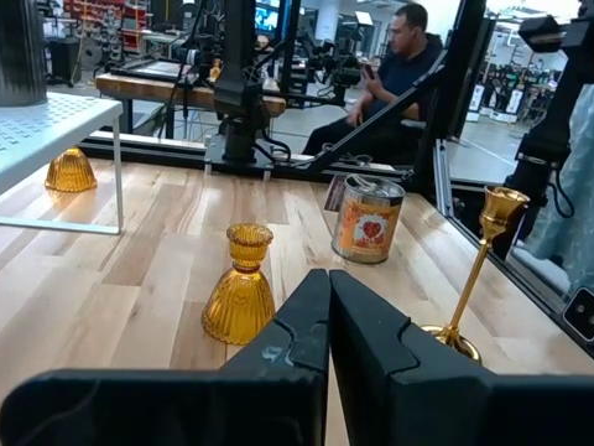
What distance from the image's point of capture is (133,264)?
16.95 inches

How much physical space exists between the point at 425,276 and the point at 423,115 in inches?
17.36

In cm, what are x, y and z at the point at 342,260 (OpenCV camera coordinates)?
(5.8, 4.8, 51.5)

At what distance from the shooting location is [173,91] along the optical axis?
163.6 centimetres

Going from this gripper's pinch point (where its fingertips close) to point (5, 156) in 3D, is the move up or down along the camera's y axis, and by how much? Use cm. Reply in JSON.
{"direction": "up", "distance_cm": 5.9}

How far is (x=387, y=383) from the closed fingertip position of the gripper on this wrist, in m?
0.051

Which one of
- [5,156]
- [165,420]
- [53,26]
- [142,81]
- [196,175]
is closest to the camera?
[165,420]

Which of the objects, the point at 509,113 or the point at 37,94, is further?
the point at 509,113

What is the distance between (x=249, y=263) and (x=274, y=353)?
0.278 m

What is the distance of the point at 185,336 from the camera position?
0.345 metres

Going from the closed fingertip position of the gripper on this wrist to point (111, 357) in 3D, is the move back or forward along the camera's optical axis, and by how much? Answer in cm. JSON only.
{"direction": "forward", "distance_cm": 20.1}

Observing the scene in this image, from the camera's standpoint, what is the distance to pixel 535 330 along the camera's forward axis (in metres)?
0.436

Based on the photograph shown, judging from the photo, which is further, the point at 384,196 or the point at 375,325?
the point at 384,196

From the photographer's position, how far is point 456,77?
738 mm

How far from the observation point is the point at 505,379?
0.036m

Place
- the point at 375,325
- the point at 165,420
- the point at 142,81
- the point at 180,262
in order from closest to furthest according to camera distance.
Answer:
1. the point at 165,420
2. the point at 375,325
3. the point at 180,262
4. the point at 142,81

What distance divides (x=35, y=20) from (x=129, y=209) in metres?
0.256

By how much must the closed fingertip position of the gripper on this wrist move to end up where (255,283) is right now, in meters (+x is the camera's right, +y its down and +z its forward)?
(-0.045, 0.033, 0.241)

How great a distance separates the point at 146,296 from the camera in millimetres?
386

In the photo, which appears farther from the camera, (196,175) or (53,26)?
(53,26)

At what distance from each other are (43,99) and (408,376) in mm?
435

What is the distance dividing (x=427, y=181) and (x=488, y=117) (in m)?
3.096

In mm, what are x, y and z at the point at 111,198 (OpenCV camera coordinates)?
(-267, -35, 573)

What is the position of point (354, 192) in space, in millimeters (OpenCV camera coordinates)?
(70, -37, 491)

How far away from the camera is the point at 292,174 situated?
776 mm

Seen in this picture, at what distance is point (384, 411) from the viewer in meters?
0.061

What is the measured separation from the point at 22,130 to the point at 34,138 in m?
0.023
